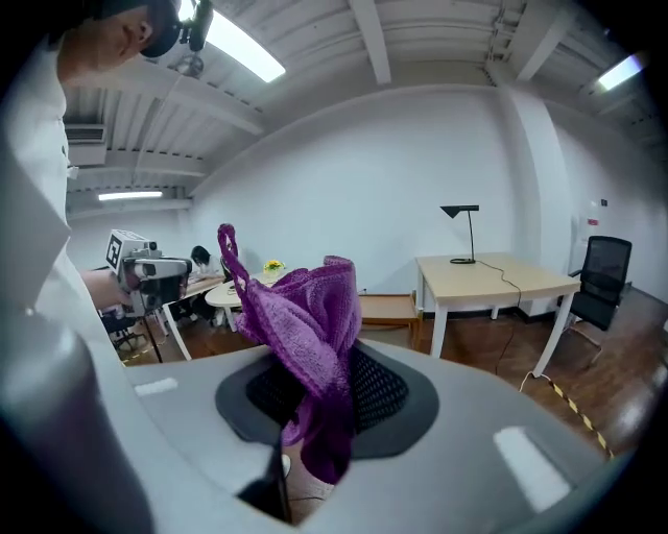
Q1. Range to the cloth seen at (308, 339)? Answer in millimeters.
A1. About 81 millimeters from the camera.

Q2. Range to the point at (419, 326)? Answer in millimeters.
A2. About 648 millimeters from the camera.

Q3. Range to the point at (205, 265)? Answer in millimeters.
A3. About 1736 millimeters from the camera.

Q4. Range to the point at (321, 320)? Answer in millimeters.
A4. About 93 millimeters from the camera.

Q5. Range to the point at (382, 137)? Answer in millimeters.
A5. About 1330 millimeters from the camera.

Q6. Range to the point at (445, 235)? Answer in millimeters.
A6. About 1323 millimeters from the camera.

